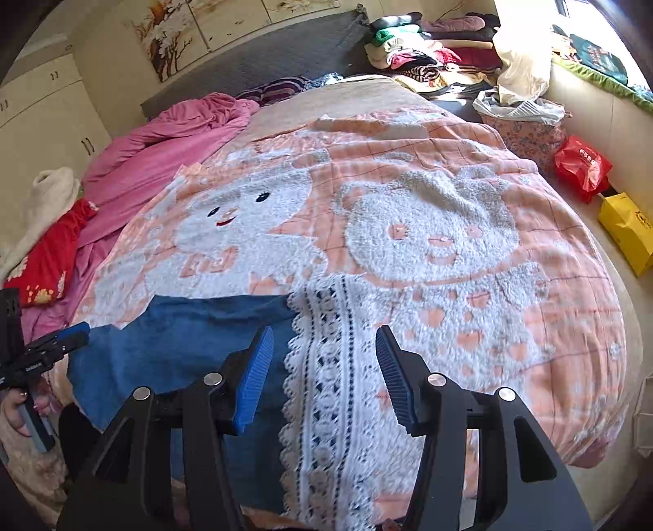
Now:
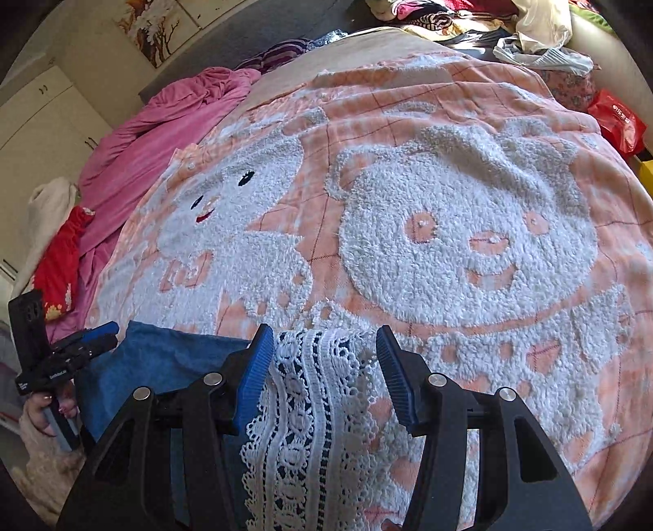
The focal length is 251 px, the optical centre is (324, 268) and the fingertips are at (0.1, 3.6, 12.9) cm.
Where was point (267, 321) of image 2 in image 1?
[294, 287]
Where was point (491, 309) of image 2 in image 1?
[442, 274]
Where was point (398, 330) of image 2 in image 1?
[385, 286]
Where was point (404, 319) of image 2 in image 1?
[388, 280]
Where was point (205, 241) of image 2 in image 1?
[229, 239]
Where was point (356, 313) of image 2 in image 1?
[359, 277]
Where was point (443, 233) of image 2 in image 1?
[411, 235]
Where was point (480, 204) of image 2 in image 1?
[436, 219]
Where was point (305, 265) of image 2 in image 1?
[322, 253]
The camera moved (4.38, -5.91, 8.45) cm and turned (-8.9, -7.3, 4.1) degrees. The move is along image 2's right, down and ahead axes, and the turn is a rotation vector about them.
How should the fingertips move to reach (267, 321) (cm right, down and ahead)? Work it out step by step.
In image 1: (294, 287)
Lens distortion: small
Corrected for the turn = (294, 287) rotated by (8.9, 7.3, -4.1) degrees = (326, 249)
Shift in y = 249 - 321 = -72 px
Pixels from centre = 249 - 268 = -19 px
Depth = (focal length * move down - pixels from centre * move ahead) / shift = (251 * (-5.91) - (-19) * 8.45) / (-72) = (-1483.41 - (-160.55)) / (-72) = -1322.86 / (-72) = 18.4 cm
Right of the camera = (x - centre x) * depth / focal length = (267 - 324) * 18.4 / 251 = -4.2 cm
Down from the camera = (y - centre y) * depth / focal length = (321 - 268) * 18.4 / 251 = 3.9 cm
From the fingertips = (right, down, depth) - fingertips = (-4.2, 3.9, 18.4) - (0.1, 3.6, 12.9) = (-4.3, 0.3, 5.5) cm
If I closed now, would that point be between the fingertips? no
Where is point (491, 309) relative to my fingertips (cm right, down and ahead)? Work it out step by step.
In image 1: (442, 274)
Lens distortion: too large to triangulate
Estimated depth ~ 11.5 cm
Right of the camera ~ 9.3 cm
Down from the camera ~ 2.3 cm
From the fingertips = (right, down, depth) - fingertips = (9.3, 2.3, 11.5) - (0.1, 3.6, 12.9) = (9.2, -1.3, -1.4) cm
If I closed now, would that point be between the fingertips? no
